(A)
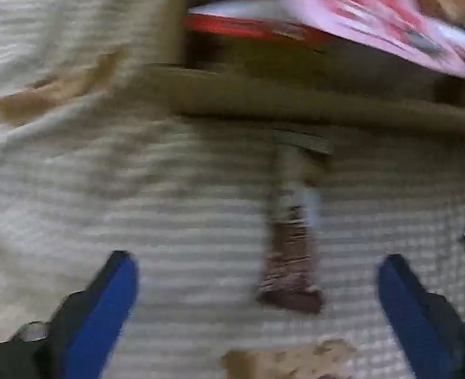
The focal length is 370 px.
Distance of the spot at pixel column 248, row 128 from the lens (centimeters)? 17.8 centimetres.
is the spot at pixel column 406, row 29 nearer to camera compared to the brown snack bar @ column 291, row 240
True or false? True.
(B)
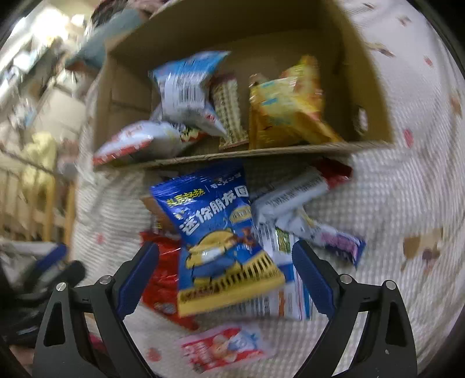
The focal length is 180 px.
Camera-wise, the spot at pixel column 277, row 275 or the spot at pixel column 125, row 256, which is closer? The spot at pixel column 277, row 275.
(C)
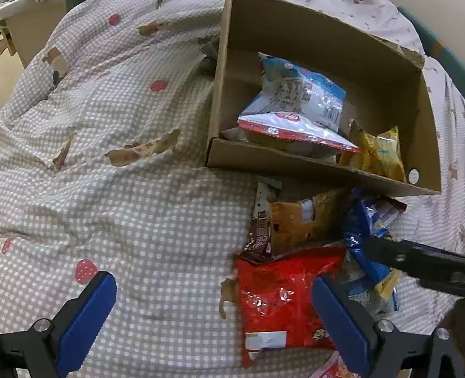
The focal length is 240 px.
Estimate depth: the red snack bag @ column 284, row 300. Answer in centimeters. 16.4 centimetres.
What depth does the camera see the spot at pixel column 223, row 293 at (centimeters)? 18.7 centimetres.
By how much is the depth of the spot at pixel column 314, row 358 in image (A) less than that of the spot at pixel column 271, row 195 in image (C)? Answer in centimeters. 8.1 centimetres.
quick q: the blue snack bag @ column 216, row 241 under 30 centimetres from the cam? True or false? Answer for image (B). True.
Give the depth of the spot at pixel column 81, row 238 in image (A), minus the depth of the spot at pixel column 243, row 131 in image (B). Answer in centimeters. -3.3 centimetres.
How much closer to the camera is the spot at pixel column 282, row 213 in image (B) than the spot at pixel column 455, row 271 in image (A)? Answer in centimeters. 3.7 centimetres.
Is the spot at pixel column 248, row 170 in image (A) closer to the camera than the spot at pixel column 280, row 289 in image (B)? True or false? False.
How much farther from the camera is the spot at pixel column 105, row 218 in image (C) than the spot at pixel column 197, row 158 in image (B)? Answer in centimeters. 7.4 centimetres.
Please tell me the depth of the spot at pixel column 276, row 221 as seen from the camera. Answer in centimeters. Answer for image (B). 13.5 centimetres.
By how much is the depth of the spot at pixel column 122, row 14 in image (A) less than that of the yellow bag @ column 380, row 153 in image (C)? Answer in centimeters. 4.6 centimetres.
